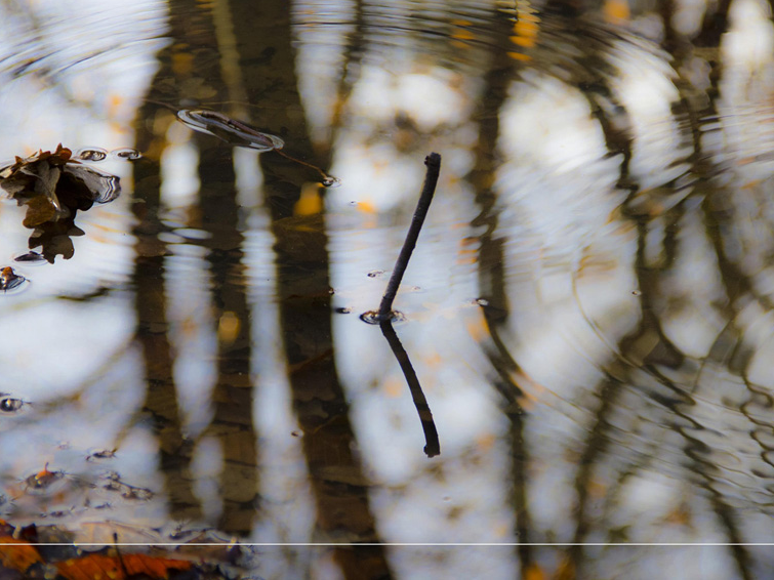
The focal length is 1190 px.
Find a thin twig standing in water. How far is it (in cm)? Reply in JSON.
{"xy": [411, 237], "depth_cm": 80.7}
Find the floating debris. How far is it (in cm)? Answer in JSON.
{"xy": [54, 196], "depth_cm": 96.1}
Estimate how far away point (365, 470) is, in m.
0.771
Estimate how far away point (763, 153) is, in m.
1.062
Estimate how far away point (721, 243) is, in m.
0.954
